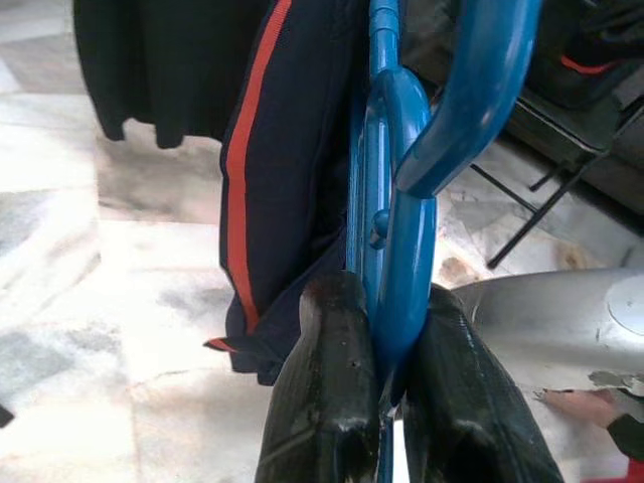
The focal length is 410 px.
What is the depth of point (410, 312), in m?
0.07
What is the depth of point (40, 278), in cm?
80.5
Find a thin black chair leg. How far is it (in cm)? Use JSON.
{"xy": [541, 211], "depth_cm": 113.2}
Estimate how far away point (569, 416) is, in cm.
104.4
